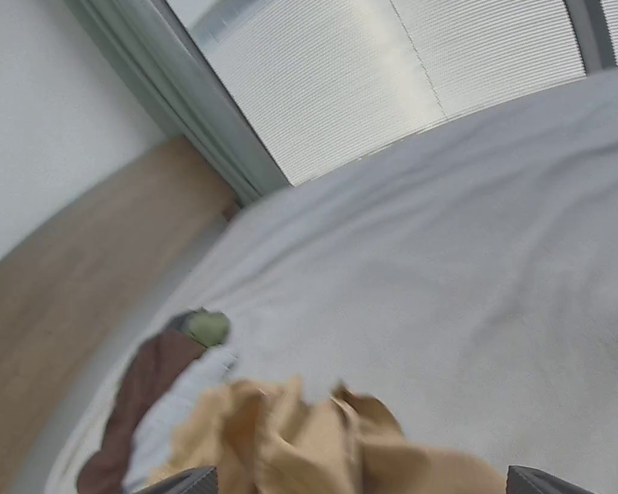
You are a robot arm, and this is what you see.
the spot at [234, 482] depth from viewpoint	0.224 m.
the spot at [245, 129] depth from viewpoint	1.361 m.
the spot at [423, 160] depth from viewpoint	0.744 m.
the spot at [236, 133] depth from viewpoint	1.347 m.
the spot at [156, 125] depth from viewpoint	1.425 m.
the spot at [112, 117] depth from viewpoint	1.251 m.
